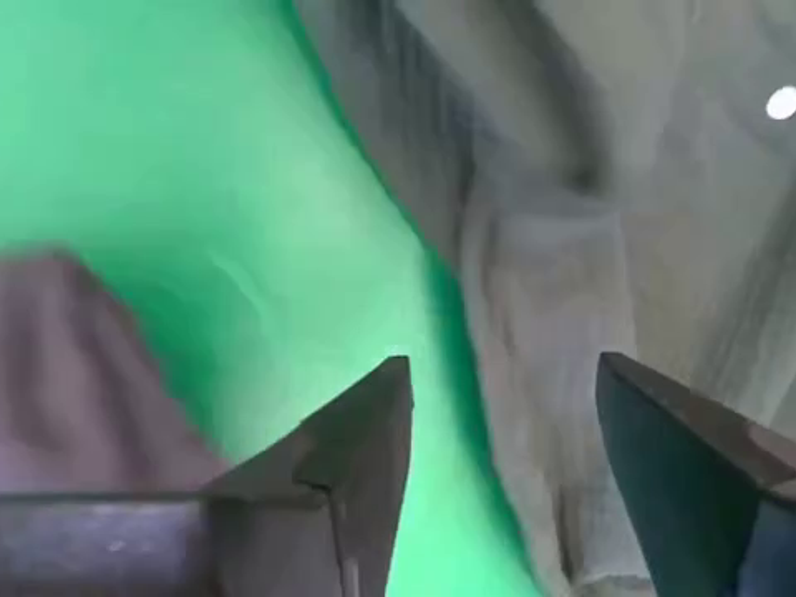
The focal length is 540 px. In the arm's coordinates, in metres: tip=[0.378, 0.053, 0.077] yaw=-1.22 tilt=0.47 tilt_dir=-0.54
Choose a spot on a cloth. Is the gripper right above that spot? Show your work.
Cloth: pixel (680, 231)
Spot straight below the gripper: (388, 332)
Gap right in the image: about 0.129 m
Gap up in the image: about 0.039 m
Image right, in the arm's axes = (cos(yaw), sin(yaw)) = (cos(-1.22), sin(-1.22)) = (0.344, -0.939)
Image up, in the arm's axes = (-sin(yaw), cos(yaw)) = (0.939, 0.344)
Move = gap right * image right + gap up * image up = 0.129 * (0.344, -0.939) + 0.039 * (0.939, 0.344) = (0.081, -0.108) m
Target = tip + move = (0.378, 0.053) + (0.081, -0.108) = (0.459, -0.055) m
Length of the move = sqrt(0.081^2 + (-0.108)^2) = 0.135 m
Lined up (within 0.02 m)? 0.135 >= 0.02, so no
